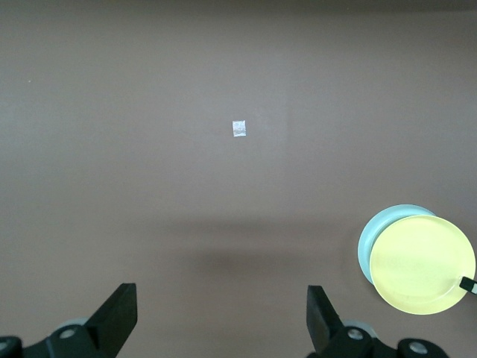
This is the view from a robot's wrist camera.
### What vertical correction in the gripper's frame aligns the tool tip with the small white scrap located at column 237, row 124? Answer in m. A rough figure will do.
0.14 up

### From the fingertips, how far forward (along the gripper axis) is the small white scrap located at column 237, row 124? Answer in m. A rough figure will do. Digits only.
0.40

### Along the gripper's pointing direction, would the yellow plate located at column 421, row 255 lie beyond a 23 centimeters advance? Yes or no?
Yes.

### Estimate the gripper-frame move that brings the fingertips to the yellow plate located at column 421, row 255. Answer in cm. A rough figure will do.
31 right, 8 down, 30 forward

